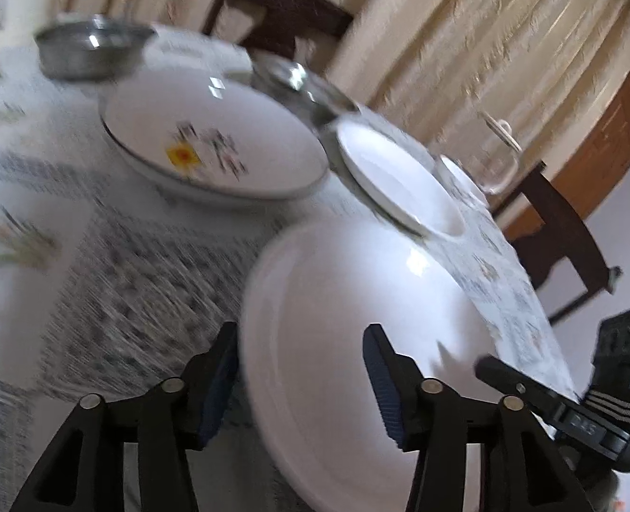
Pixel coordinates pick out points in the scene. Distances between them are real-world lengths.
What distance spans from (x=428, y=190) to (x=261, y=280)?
35.4cm

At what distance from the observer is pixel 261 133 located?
24.6cm

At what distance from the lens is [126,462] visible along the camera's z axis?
0.071 m

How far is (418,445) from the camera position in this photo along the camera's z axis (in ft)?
0.211

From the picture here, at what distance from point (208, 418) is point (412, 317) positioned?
16.9 centimetres

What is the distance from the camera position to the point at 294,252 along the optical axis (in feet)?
0.493

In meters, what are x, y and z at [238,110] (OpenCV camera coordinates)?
(-0.071, -0.137, 0.243)

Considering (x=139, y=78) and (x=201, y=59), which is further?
(x=201, y=59)

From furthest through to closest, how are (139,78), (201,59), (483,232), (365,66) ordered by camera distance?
(365,66) > (483,232) > (201,59) > (139,78)

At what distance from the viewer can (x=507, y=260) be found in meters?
0.485

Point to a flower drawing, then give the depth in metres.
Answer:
(210, 150), 0.206 metres

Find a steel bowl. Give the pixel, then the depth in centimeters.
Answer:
(92, 50), 14.6 centimeters

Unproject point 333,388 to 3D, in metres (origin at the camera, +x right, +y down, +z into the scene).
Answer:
(0.010, 0.065, 0.133)

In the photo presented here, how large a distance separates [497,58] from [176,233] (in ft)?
3.324

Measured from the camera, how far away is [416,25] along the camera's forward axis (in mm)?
534

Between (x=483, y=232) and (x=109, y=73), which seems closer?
(x=109, y=73)

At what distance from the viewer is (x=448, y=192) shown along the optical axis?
0.408 m

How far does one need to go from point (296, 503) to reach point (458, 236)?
1.031ft

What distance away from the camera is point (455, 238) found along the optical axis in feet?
0.988
